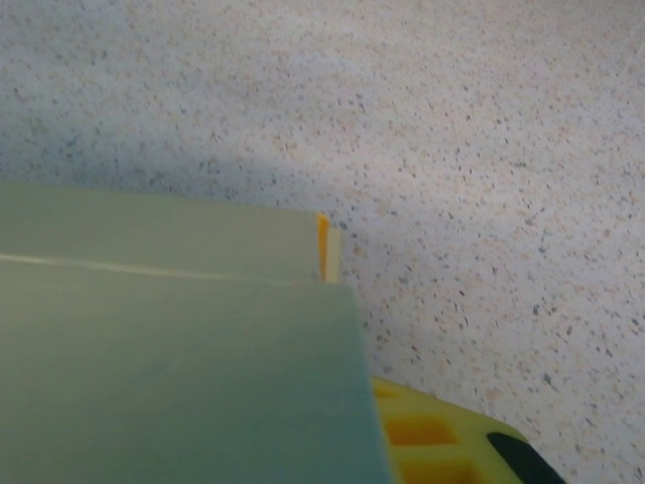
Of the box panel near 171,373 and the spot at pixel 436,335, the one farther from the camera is the spot at pixel 436,335.
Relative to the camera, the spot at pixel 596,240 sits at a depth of 8.2 in.
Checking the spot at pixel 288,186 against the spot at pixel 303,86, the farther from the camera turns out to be the spot at pixel 303,86.
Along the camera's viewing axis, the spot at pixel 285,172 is 8.4 in out.
